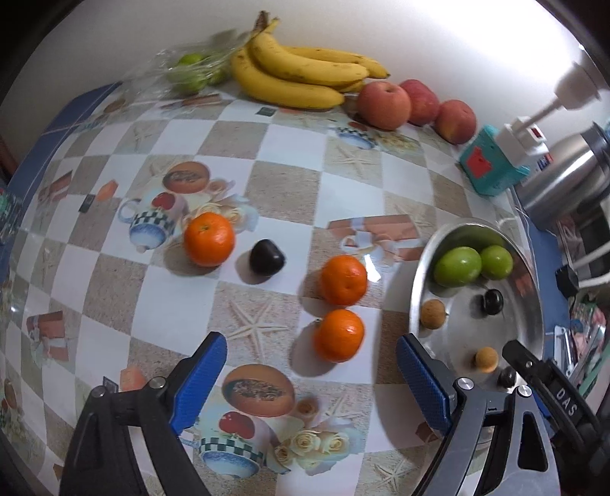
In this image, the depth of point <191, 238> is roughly 14.5 centimeters.
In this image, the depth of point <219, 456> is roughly 12.3 centimeters.
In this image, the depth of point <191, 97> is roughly 23.8 centimeters.
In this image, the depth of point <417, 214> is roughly 22.1 centimeters.
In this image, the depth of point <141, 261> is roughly 16.2 centimeters.
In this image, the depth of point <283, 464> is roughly 13.0 centimeters.
